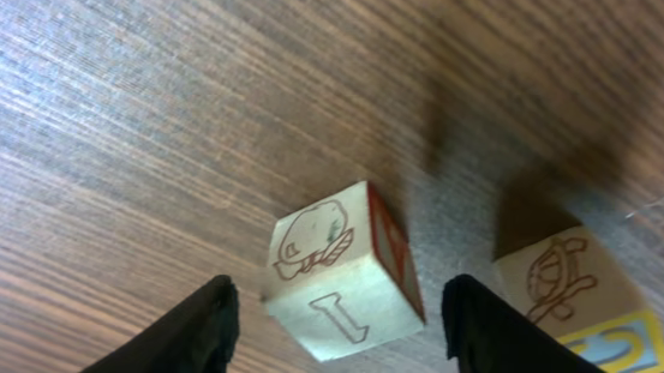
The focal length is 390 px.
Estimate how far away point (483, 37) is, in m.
0.09
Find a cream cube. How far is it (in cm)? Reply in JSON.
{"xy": [341, 293], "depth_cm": 9.0}
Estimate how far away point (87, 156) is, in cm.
10.6
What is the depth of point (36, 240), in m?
0.12
